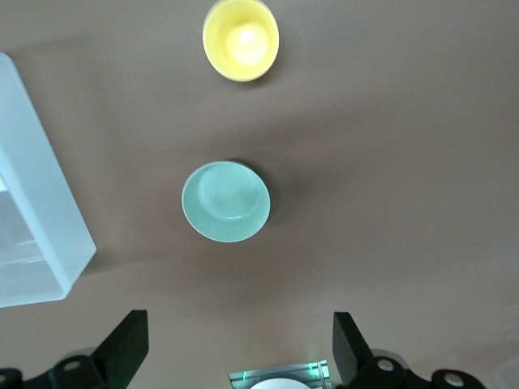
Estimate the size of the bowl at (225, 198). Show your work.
Physical size: about 12.5 cm
Opposite edges: (182, 201), (269, 201)
Size in the image = 269 - 182 = 87 px
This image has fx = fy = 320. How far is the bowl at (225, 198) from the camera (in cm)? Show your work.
Distance from the camera = focal length * physical size / size in the image = 320 * 12.5 / 87 = 46.0 cm
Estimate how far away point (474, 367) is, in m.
0.609
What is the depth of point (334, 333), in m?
0.146
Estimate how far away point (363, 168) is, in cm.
44.6
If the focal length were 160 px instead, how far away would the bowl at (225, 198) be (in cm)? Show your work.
Distance from the camera = focal length * physical size / size in the image = 160 * 12.5 / 87 = 23.0 cm
